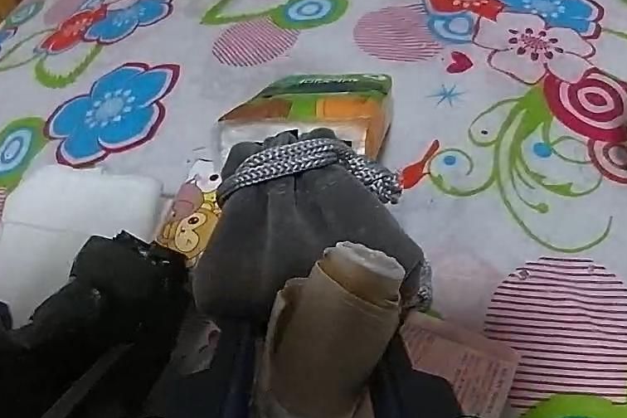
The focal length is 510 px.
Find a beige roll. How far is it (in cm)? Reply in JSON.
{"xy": [332, 323], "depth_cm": 10.0}
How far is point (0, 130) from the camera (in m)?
0.29
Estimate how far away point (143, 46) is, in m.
0.32
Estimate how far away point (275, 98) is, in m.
0.18
